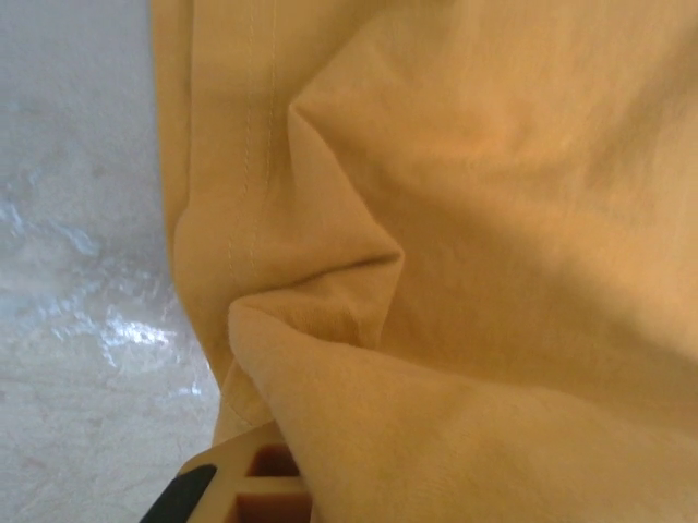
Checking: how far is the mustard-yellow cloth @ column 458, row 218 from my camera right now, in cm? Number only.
13.8

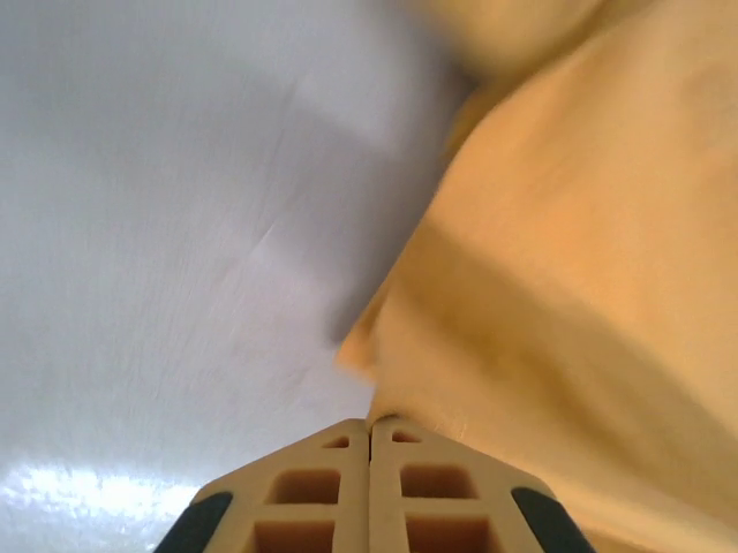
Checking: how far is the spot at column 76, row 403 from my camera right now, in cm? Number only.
15.0

